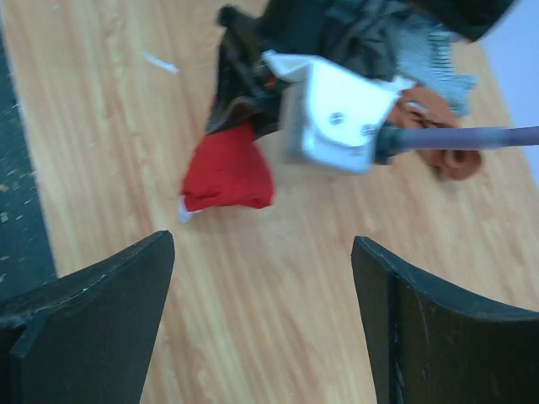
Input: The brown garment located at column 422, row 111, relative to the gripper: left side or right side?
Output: Right
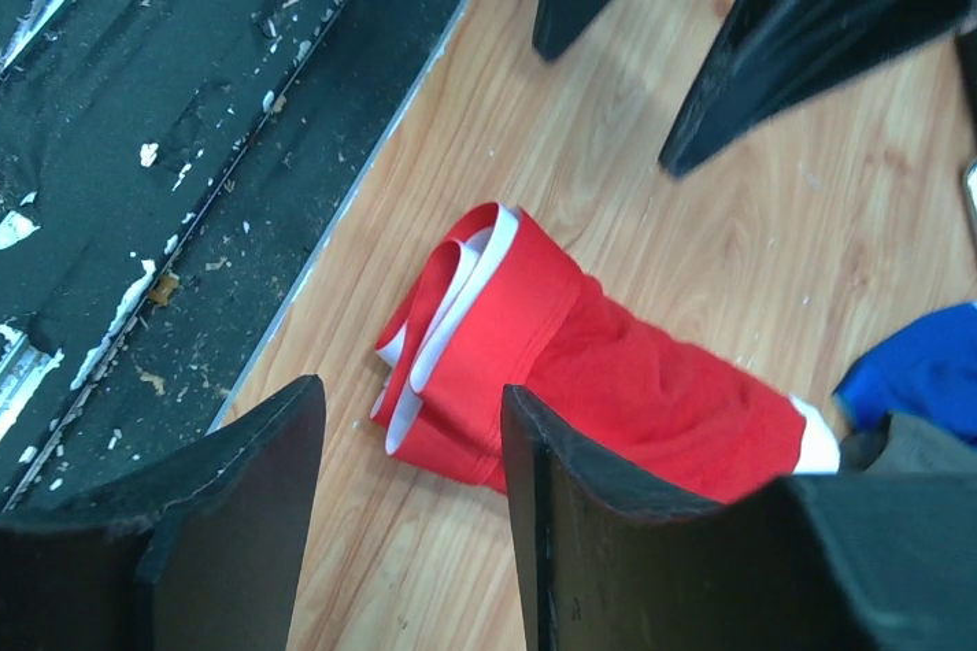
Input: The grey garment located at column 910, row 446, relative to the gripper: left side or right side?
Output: Right
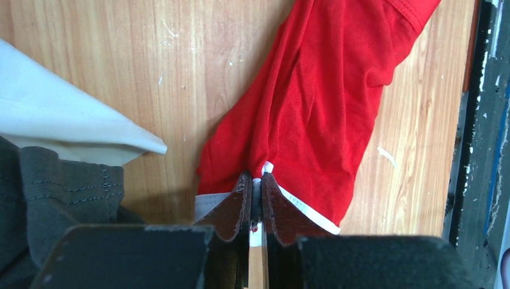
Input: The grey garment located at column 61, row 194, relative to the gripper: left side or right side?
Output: Left
